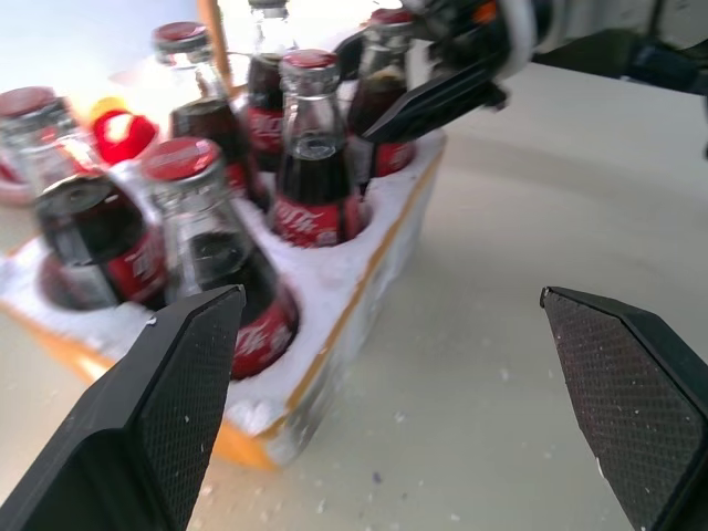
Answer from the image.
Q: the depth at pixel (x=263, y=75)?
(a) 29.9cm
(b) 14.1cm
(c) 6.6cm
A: (a) 29.9cm
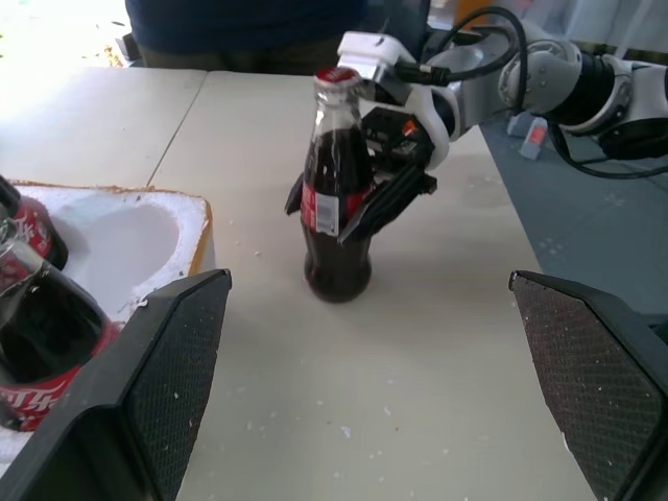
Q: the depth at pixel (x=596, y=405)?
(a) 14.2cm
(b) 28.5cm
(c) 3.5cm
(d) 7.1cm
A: (d) 7.1cm
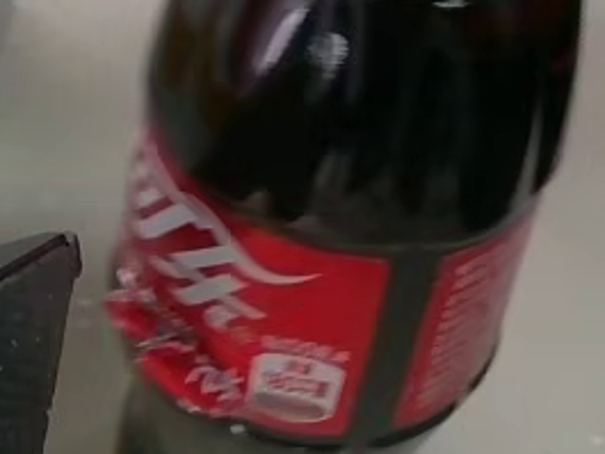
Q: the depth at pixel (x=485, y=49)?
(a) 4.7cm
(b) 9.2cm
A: (b) 9.2cm
